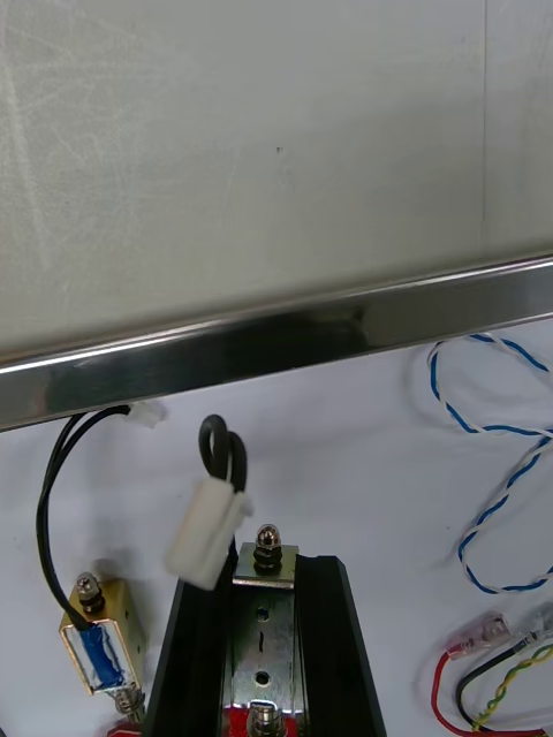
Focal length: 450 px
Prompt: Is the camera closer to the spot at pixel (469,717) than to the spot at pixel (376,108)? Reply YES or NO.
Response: NO.

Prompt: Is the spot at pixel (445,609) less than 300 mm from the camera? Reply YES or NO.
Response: YES.

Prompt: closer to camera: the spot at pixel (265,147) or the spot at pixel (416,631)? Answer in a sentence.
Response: In this photo, of the spot at pixel (265,147) and the spot at pixel (416,631), the one closer to the camera is the spot at pixel (265,147).

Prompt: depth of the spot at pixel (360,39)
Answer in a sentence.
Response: The scene depth at the spot at pixel (360,39) is 90 mm.

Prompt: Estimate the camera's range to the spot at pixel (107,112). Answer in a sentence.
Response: The spot at pixel (107,112) sits 90 mm from the camera.

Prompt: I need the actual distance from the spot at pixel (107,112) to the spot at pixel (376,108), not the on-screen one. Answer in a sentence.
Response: Going straight from the spot at pixel (107,112) to the spot at pixel (376,108) covers 55 mm.

